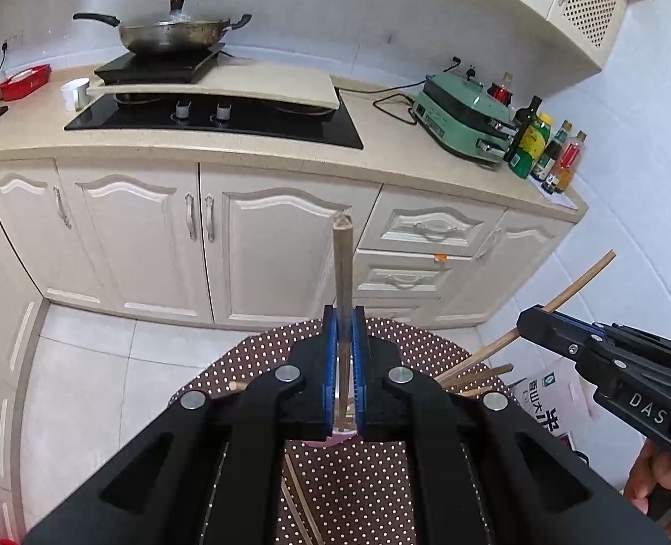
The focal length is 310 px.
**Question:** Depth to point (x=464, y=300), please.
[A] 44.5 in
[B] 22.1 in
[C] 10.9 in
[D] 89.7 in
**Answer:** A

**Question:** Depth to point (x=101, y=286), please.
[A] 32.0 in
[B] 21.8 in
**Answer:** A

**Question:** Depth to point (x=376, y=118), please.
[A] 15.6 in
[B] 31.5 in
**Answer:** B

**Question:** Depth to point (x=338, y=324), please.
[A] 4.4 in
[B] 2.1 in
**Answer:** A

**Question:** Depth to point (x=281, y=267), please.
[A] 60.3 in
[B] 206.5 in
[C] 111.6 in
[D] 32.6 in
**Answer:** D

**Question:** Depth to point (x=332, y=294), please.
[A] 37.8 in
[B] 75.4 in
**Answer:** A

